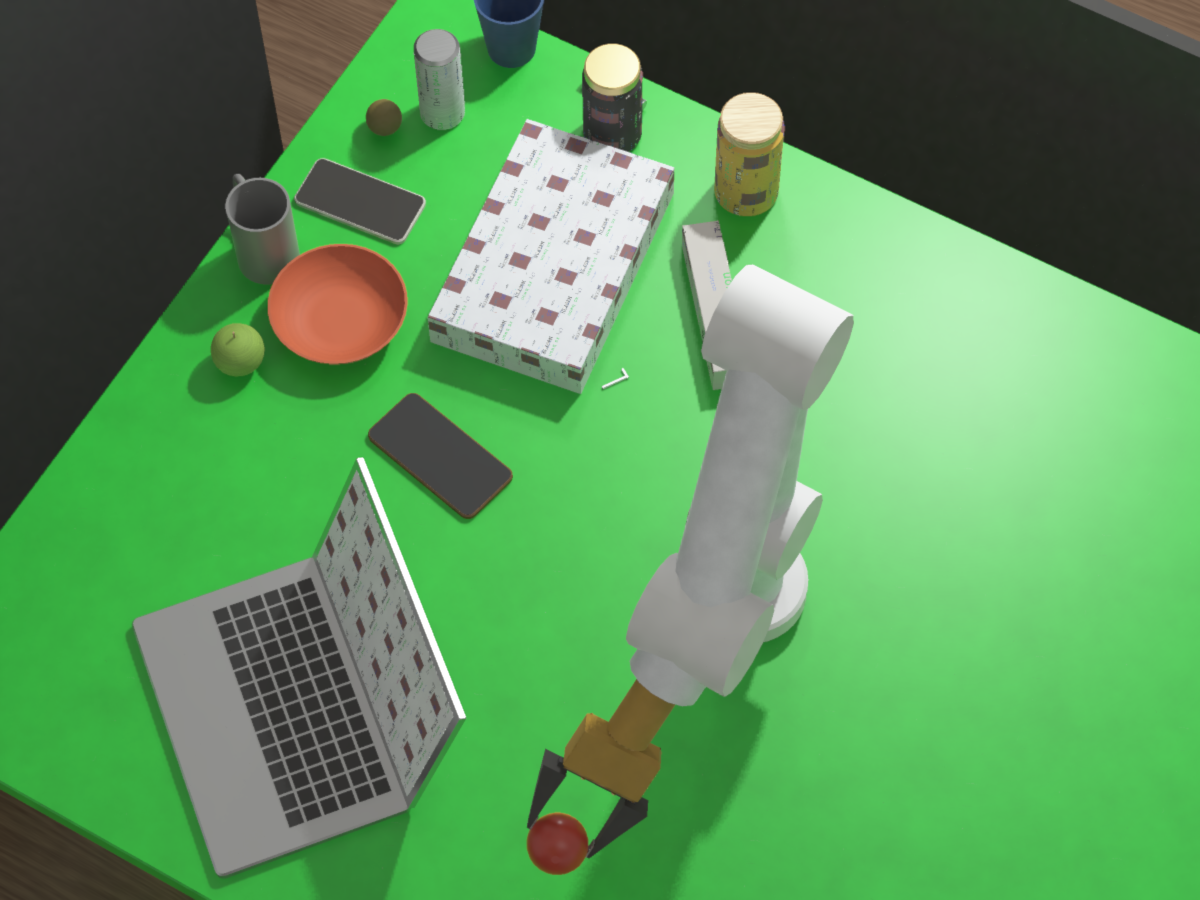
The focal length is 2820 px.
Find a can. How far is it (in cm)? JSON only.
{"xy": [439, 79], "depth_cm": 323.0}
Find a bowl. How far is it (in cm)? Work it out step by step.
Pixel: (337, 304)
Edges: (268, 304), (406, 304)
Size in pixels = 406 - 268 = 138 px
Physical size: about 15.5 cm
Distance from the camera = focal length * physical size / size in pixels = 2820 * 15.5 / 138 = 316.7 cm
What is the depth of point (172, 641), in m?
3.000
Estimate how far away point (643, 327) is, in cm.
319.4
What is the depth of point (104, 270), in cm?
367.4
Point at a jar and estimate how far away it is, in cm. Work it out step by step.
Pixel: (612, 97)
Edges: (582, 98), (642, 98)
Size in pixels = 642 - 582 = 60 px
Physical size: about 6.8 cm
Distance from the camera = focal length * physical size / size in pixels = 2820 * 6.8 / 60 = 319.6 cm
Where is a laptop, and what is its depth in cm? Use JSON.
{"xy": [304, 692], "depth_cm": 297.0}
